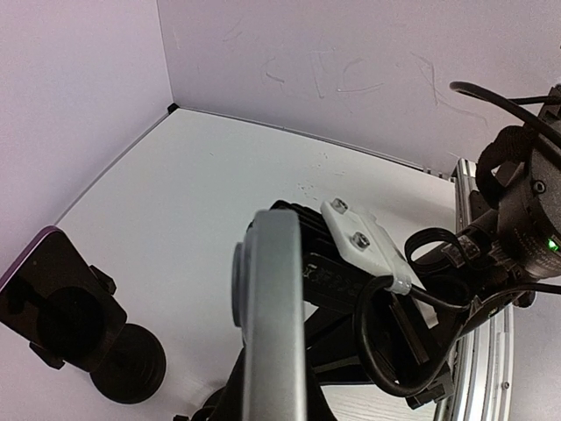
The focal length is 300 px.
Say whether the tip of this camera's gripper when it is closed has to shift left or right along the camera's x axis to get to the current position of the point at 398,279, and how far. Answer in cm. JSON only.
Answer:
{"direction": "right", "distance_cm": 4.8}

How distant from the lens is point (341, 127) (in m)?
0.649

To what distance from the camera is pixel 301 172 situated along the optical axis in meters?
0.572

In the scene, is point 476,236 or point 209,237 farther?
point 209,237

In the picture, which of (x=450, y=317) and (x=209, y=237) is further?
(x=209, y=237)

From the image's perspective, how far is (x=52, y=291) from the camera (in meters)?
0.152

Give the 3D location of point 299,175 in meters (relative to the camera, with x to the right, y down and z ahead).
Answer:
(0.052, -0.057, 0.565)

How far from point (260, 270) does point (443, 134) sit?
2.076ft

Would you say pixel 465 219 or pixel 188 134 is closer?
pixel 465 219

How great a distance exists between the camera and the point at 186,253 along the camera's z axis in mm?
448

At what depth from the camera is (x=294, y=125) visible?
2.284 feet

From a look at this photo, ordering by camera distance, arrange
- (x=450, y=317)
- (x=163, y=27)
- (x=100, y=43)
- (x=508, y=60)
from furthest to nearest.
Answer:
(x=163, y=27) > (x=100, y=43) > (x=508, y=60) > (x=450, y=317)

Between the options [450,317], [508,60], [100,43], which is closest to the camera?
[450,317]

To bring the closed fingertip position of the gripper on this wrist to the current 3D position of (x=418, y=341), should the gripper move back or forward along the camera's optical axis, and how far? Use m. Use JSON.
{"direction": "forward", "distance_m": 0.026}

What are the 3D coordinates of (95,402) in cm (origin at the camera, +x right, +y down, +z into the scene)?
(-23.1, 25.8, 28.6)

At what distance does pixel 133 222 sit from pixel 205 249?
150 millimetres

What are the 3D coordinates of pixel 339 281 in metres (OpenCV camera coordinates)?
(0.025, 0.028, 0.107)

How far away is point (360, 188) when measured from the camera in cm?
54.4

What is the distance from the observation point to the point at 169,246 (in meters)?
0.457

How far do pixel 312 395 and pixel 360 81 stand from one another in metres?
0.600

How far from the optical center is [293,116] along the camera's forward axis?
26.70 inches

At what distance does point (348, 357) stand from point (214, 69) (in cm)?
68.7

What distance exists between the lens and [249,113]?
0.721 metres

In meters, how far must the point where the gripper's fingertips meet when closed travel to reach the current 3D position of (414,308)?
0.080

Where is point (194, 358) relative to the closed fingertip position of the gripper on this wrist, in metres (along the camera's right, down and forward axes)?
(-0.100, 0.143, 0.248)

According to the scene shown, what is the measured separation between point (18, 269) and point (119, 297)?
0.300 meters

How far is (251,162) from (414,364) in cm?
51.4
